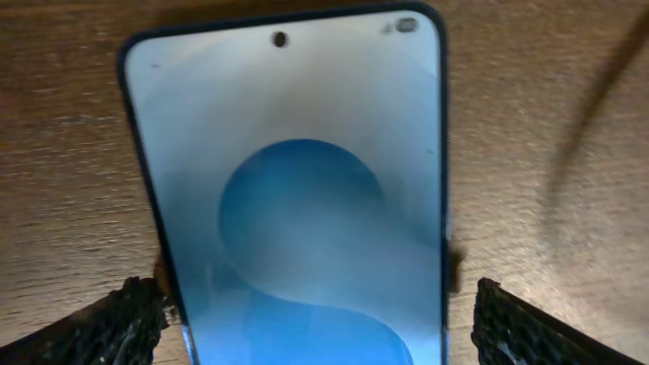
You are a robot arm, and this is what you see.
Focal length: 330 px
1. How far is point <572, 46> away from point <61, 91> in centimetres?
Roughly 13.3 centimetres.
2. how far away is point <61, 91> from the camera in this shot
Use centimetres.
Point <61, 91> sits about 8.2 centimetres away.
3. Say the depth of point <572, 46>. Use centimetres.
I'd estimate 8.6 centimetres.
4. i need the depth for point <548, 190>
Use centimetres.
That's 9.7 centimetres.
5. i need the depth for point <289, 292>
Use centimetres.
That's 9.1 centimetres.
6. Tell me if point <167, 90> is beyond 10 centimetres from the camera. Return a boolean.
false
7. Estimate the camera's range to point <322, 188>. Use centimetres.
It's about 8.4 centimetres away.
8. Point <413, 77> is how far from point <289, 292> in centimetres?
approx 6.5 centimetres
